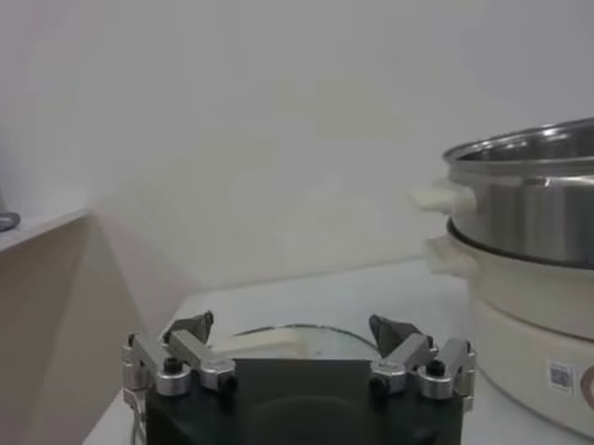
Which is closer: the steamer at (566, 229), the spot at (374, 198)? the steamer at (566, 229)
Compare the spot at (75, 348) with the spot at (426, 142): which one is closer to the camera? the spot at (426, 142)
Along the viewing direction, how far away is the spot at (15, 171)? 76.2 cm
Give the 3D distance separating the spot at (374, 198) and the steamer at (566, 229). 46.2 cm
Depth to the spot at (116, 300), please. 81.4 cm
